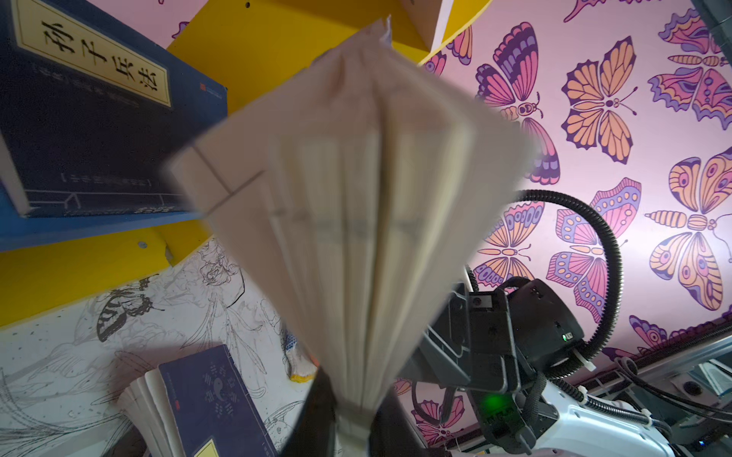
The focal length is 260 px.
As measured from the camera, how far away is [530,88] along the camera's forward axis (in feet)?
1.794

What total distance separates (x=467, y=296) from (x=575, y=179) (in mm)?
557

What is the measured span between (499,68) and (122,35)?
2.090ft

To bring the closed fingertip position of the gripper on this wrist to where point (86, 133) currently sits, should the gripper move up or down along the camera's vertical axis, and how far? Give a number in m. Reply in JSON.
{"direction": "up", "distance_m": 0.100}

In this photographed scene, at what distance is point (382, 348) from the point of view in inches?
2.81

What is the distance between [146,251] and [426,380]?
343 mm

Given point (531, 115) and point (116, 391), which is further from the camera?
point (531, 115)

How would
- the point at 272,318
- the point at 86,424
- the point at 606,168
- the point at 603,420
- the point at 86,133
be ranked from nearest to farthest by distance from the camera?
1. the point at 86,133
2. the point at 86,424
3. the point at 603,420
4. the point at 272,318
5. the point at 606,168

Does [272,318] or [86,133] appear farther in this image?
[272,318]

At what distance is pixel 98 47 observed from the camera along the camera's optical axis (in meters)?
0.167

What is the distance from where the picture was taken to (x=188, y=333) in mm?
320

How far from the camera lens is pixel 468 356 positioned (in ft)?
0.559

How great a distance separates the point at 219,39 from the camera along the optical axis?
0.297 m

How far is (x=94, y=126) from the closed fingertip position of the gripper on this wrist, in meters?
0.198

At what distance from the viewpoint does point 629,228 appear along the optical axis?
21.69 inches

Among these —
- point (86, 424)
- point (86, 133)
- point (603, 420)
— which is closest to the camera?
point (86, 133)

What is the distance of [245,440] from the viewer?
281 millimetres

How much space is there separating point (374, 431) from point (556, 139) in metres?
0.691

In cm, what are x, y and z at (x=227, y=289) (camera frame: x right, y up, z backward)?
(-19.7, -9.9, -41.0)

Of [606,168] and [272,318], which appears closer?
[272,318]

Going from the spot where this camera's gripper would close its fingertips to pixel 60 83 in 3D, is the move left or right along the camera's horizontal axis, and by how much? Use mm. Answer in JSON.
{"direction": "left", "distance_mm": 163}

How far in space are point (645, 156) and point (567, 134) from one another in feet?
0.510

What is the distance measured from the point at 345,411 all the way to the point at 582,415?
349mm

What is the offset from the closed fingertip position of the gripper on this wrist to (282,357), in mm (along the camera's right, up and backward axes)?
(-115, -159, -335)

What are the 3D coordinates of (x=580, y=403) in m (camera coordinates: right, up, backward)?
(0.255, -0.187, -0.284)

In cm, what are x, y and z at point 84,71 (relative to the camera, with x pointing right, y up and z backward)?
(-16.4, 8.8, -15.6)

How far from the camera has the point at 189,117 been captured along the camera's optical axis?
0.751ft
